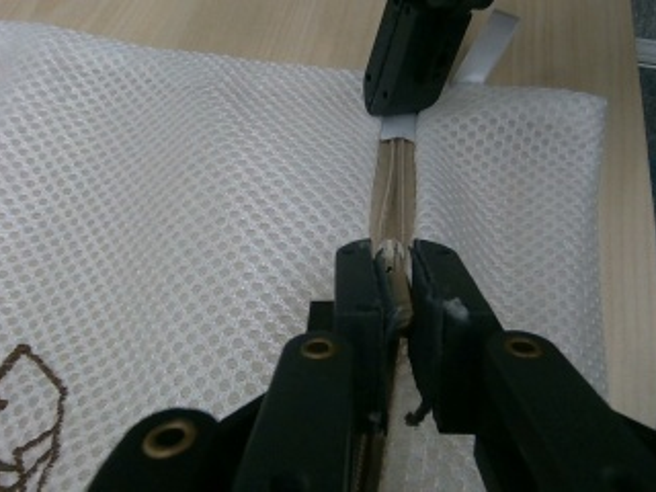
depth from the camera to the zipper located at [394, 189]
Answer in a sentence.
In camera coordinates, the zipper located at [394, 189] has a depth of 14.1 centimeters.

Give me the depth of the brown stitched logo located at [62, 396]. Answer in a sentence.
The camera is separated from the brown stitched logo located at [62, 396] by 12.7 centimeters.

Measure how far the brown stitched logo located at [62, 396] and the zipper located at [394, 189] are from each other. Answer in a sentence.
Taking depth into account, the brown stitched logo located at [62, 396] and the zipper located at [394, 189] are 11.3 centimeters apart.

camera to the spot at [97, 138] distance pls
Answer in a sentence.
In this image, the depth of the spot at [97, 138] is roughly 16.4 centimeters.

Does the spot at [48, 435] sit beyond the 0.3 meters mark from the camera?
no

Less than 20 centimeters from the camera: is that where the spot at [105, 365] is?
yes

